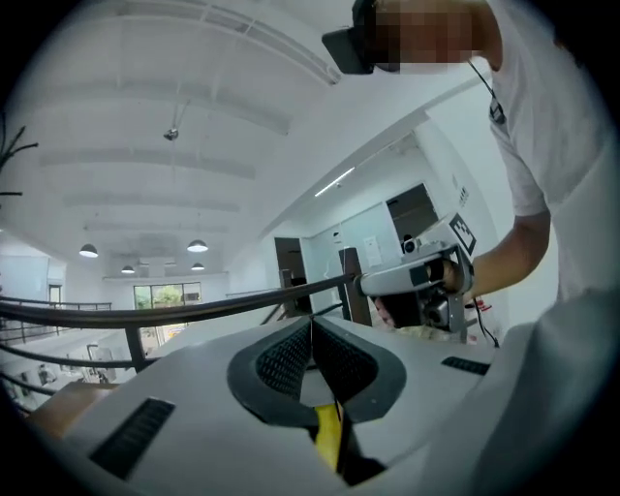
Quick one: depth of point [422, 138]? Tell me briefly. Point [422, 138] sits 1.92 meters from the camera.
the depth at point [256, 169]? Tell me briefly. Point [256, 169] is at a depth of 3.63 meters.
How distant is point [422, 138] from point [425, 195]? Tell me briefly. From point [425, 195] to point [422, 138] it is 1.52 meters.
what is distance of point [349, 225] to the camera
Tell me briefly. From where the picture was taken, point [349, 225] is about 4.35 meters away.
